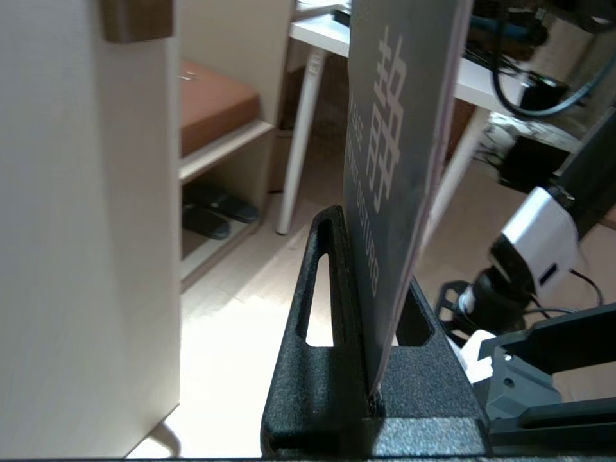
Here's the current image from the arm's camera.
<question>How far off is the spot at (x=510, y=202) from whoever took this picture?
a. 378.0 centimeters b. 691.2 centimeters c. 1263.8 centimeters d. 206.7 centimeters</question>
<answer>d. 206.7 centimeters</answer>
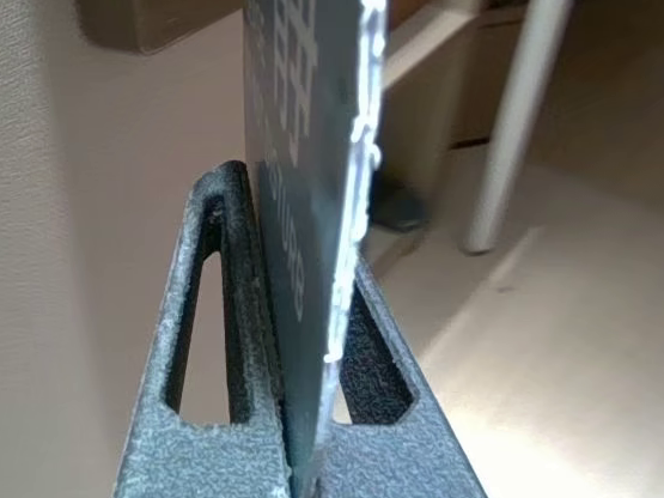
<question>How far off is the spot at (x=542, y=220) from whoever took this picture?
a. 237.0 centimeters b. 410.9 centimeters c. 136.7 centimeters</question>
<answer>c. 136.7 centimeters</answer>
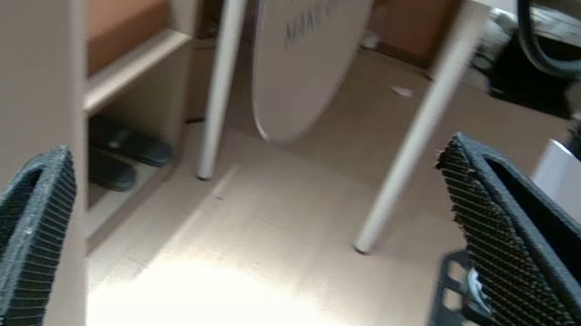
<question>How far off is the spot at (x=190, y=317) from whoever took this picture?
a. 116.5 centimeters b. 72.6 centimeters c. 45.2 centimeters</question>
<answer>a. 116.5 centimeters</answer>
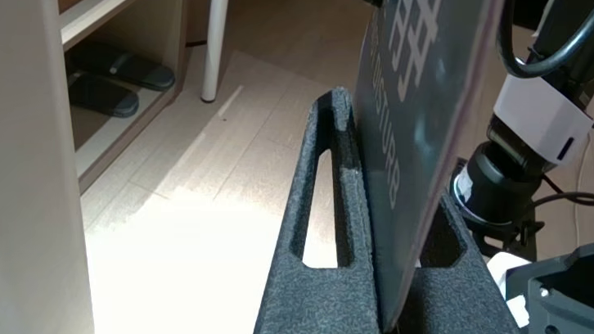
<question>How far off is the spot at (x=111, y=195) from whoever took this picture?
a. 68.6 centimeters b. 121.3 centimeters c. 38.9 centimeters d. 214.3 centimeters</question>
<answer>b. 121.3 centimeters</answer>
